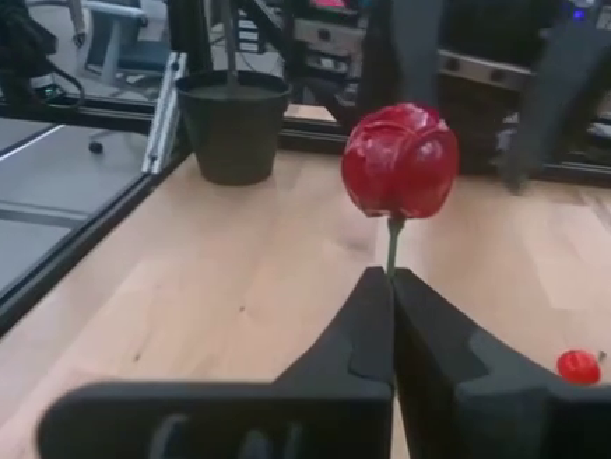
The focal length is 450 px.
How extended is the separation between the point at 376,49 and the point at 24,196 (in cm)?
236.0

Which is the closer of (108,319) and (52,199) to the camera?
(108,319)

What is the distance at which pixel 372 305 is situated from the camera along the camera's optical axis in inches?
3.18

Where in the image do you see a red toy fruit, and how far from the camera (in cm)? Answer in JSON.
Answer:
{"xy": [400, 160], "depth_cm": 9.4}

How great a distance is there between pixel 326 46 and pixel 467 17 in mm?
65

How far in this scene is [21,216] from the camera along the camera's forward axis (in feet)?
6.605

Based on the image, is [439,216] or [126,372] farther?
[439,216]

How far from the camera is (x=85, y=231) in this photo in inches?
16.39

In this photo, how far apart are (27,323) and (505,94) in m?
0.330

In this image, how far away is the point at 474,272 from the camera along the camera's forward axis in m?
0.382

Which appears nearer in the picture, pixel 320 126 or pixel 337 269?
pixel 337 269

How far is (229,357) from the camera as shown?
29.8 cm

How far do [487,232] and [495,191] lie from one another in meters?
0.101

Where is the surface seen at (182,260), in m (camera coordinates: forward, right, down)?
(0.385, -0.101, 0.026)

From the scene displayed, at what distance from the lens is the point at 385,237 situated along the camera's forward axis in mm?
425

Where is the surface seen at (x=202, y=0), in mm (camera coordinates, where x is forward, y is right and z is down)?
(517, -116, -259)

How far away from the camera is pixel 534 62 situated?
19.2 centimetres

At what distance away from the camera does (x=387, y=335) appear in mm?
69
